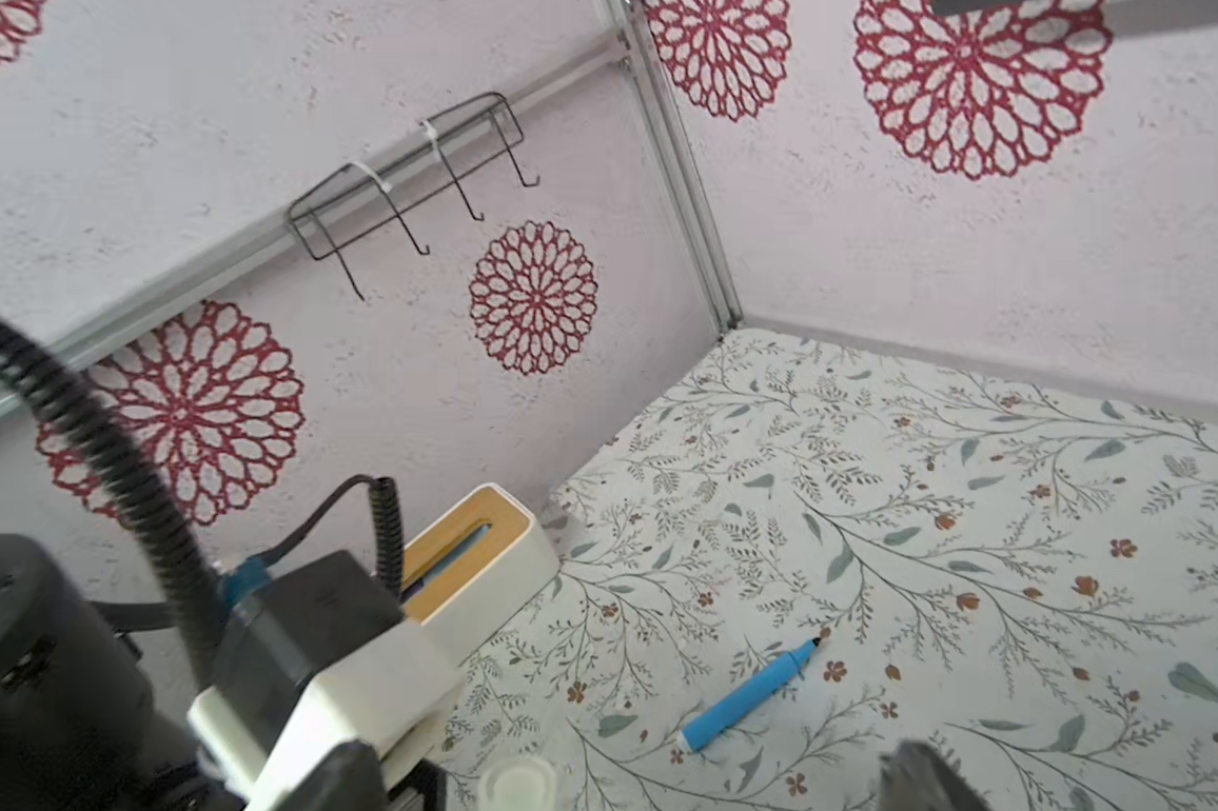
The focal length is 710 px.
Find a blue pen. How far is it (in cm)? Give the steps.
Pixel: (791, 663)
Opposite edges: (685, 744), (819, 643)
Apparent size = sqrt((819 - 685)^2 + (744 - 643)^2) = 168 px
Actual size: about 11.7 cm
Distance from the camera = focal length * actual size / apparent size = 710 * 11.7 / 168 = 49.4 cm
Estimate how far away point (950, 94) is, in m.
0.602
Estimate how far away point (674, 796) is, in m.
0.475
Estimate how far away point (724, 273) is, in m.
0.969
